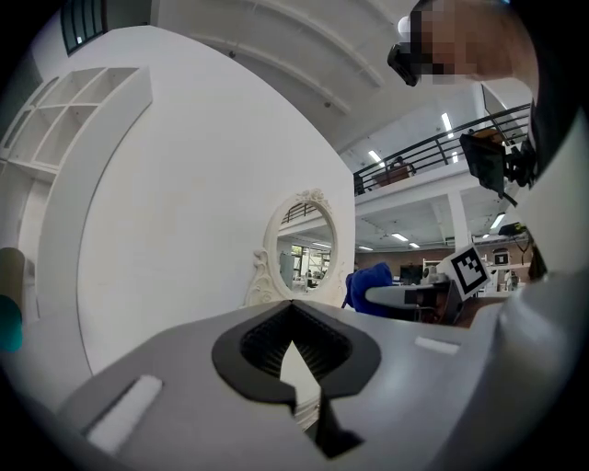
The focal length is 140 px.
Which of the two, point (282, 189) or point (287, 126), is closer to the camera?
point (282, 189)

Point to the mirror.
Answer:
(304, 243)

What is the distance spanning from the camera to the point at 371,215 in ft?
10.701

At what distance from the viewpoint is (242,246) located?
2.138ft

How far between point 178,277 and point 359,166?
5405mm

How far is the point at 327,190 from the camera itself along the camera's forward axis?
3.331 ft

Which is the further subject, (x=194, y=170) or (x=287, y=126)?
(x=287, y=126)

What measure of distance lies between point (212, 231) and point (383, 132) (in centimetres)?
512.0

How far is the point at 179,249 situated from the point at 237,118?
0.842 metres

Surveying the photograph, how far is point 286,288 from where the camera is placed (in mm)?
691

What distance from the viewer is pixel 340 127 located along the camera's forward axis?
3.697 metres

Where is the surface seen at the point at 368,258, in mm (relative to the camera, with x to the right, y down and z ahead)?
(3244, 1045, 5375)

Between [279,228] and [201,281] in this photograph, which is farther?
[279,228]

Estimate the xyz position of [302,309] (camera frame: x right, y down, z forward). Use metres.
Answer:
(0.008, 0.056, 0.095)

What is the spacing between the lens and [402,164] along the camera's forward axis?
98.36 inches

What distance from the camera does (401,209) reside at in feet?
8.394

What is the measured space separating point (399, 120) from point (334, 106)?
1959 mm

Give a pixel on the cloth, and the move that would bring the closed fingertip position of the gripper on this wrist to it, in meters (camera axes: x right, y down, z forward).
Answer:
(370, 280), offset (0.107, 0.015, 0.071)

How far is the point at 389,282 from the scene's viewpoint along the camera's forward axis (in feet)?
0.570
